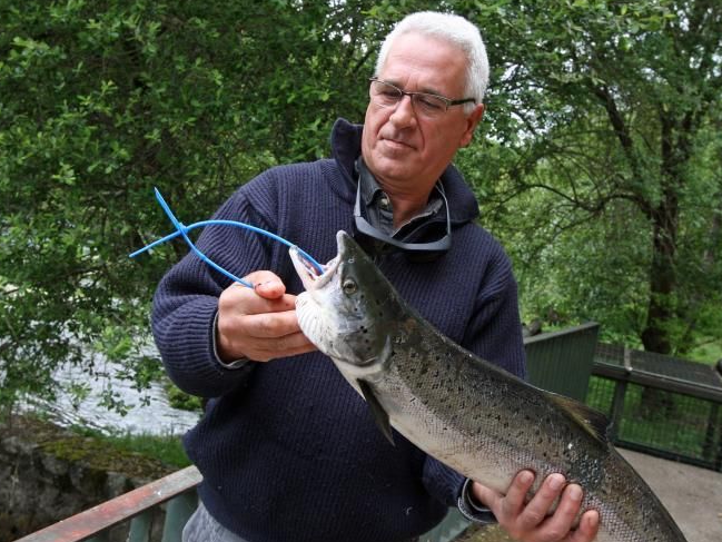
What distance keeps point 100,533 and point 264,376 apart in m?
0.89

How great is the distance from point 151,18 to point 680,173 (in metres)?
6.90

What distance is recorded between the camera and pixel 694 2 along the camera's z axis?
9190mm

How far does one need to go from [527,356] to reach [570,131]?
4.43 m

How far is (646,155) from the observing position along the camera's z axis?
9984mm

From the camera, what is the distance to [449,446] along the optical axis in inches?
69.2

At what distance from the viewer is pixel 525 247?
428 inches

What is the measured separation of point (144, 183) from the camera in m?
5.98

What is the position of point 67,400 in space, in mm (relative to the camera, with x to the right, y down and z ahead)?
(-4566, 2001, 12479)

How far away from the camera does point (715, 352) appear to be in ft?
70.8

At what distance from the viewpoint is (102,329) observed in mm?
5515

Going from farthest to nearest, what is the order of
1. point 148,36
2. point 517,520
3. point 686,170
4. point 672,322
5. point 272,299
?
point 672,322 → point 686,170 → point 148,36 → point 517,520 → point 272,299

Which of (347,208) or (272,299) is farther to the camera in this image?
(347,208)

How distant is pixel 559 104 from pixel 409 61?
15.9 ft

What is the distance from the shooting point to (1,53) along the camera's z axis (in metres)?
6.13

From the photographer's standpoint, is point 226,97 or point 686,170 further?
point 686,170

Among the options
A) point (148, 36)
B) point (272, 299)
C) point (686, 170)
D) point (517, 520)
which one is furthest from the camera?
point (686, 170)

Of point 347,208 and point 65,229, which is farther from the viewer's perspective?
point 65,229

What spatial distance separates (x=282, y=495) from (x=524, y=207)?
9.45 metres

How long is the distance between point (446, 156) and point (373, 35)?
3.66m

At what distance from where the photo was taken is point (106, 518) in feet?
7.97

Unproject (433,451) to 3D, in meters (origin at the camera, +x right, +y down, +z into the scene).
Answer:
(0.16, 0.39, 1.76)

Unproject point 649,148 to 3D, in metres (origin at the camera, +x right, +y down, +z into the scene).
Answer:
(3.71, -1.58, 10.21)
